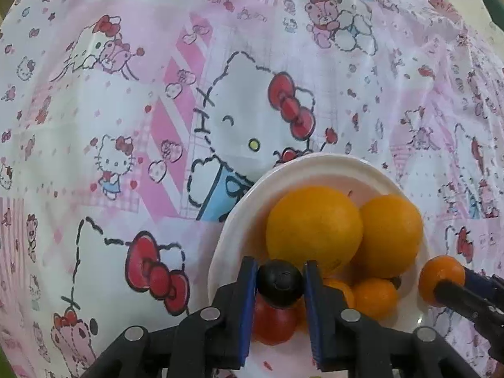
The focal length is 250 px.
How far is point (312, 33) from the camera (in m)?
0.213
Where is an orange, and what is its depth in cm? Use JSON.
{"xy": [439, 276], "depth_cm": 15.7}
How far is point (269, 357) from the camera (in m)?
0.150
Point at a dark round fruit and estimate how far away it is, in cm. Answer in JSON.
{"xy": [280, 278], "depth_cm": 10.7}
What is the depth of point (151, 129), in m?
0.135
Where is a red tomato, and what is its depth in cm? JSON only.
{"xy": [273, 322], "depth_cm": 13.9}
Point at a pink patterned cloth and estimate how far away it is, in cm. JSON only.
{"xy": [113, 125], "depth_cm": 12.0}
